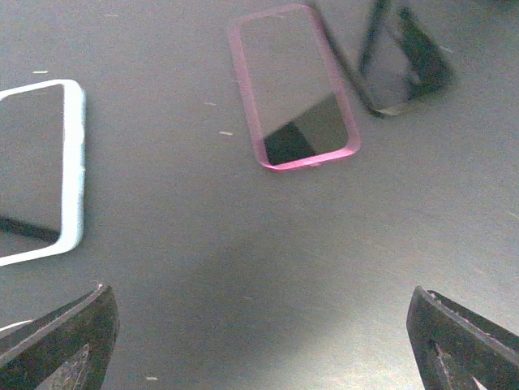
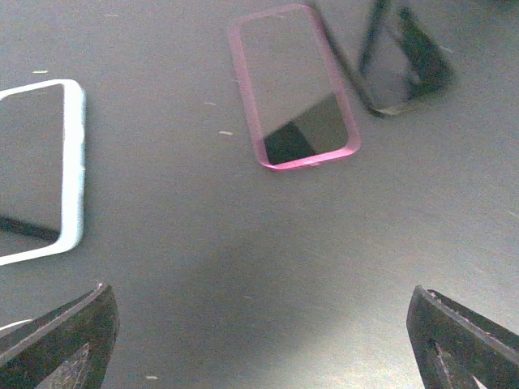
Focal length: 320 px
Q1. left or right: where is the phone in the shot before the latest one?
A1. Left

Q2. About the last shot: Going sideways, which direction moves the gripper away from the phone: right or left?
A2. Right

